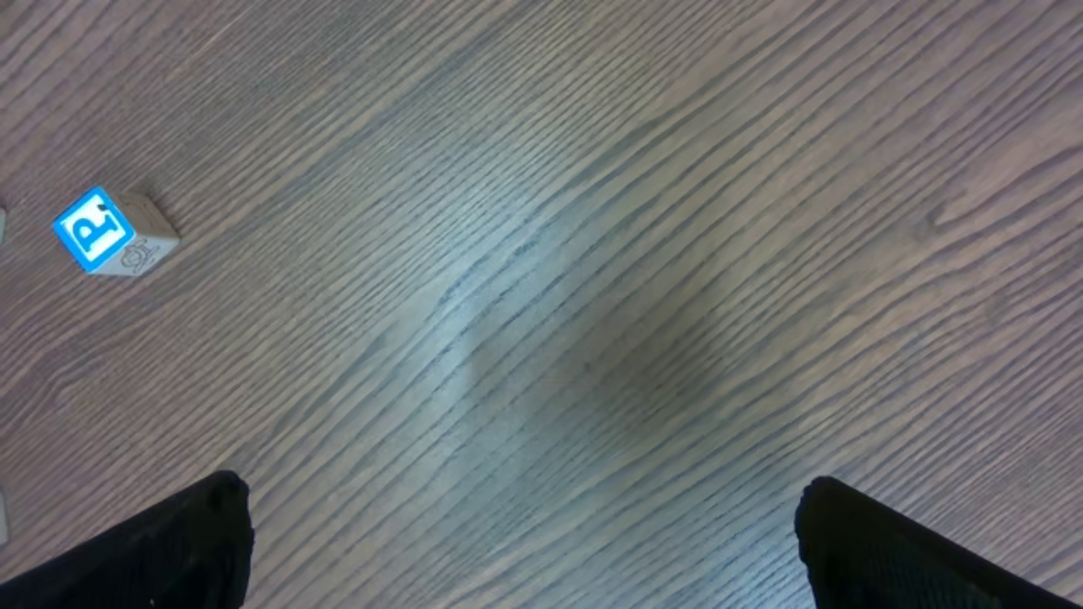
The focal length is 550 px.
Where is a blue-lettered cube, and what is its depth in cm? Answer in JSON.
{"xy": [114, 230], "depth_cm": 24.8}
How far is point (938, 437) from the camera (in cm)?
25.9
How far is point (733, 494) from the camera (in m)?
0.265
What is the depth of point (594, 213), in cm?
26.6
